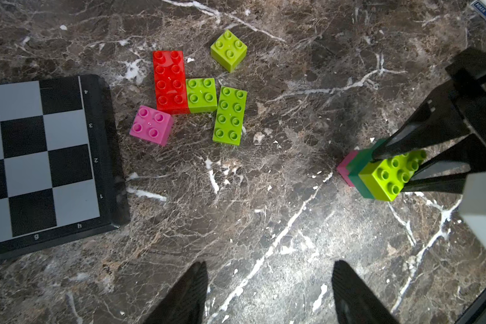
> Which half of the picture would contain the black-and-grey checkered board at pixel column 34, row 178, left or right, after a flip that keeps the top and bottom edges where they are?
Right.
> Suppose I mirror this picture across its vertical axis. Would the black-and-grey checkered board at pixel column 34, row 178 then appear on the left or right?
Right.
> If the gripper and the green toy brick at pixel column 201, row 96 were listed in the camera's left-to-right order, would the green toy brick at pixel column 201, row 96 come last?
No.
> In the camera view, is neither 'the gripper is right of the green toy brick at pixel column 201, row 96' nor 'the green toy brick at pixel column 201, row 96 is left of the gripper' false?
Yes.
